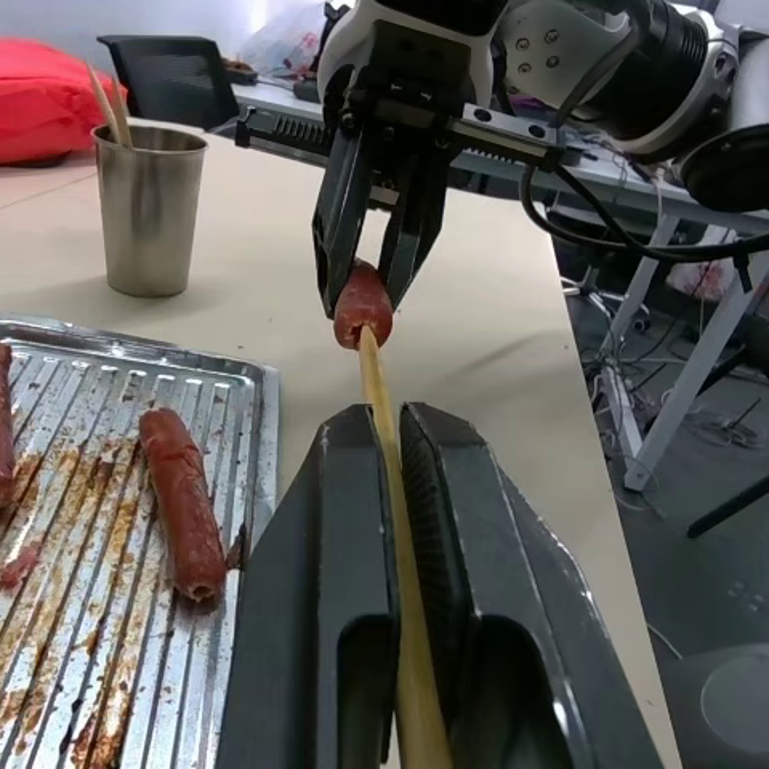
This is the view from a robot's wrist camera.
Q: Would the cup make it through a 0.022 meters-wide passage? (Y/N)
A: N
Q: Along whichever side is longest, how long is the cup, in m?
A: about 0.104 meters
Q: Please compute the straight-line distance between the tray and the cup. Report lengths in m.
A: about 0.156 meters
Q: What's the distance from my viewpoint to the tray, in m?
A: about 0.280 meters
